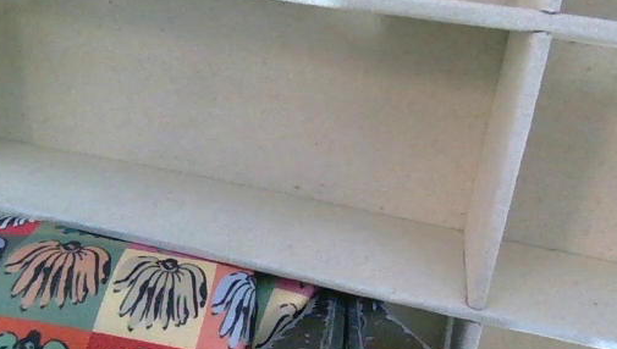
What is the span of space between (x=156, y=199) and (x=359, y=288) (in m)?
0.063

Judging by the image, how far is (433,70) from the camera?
0.137 metres

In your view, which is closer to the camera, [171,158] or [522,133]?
[522,133]

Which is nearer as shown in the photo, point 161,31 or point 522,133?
point 522,133

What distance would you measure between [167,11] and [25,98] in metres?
0.057

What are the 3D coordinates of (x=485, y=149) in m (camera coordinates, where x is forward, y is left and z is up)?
(0.131, -0.045, 0.006)

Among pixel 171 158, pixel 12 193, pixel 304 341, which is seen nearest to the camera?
pixel 304 341

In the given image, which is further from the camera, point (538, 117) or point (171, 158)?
point (171, 158)

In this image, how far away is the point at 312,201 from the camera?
152 millimetres

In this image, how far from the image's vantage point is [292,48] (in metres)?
0.145

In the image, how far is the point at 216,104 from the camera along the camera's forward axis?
0.155 meters

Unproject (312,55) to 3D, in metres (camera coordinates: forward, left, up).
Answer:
(0.144, -0.001, 0.032)

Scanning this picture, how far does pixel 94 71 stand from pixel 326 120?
0.236 feet

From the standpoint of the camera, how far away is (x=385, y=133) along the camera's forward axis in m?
0.143

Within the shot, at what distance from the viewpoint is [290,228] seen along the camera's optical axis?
13.3 centimetres

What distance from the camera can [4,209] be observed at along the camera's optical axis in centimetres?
12.9

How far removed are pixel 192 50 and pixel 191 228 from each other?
55 mm

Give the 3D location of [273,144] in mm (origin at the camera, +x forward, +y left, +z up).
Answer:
(153, 10, 8)

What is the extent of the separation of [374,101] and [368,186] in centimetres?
2.3

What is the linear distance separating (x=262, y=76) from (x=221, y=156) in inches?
1.06

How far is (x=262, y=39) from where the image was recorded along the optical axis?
0.147m

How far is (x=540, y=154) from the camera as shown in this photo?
13.5 centimetres

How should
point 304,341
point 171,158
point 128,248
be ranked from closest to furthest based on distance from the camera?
1. point 304,341
2. point 128,248
3. point 171,158
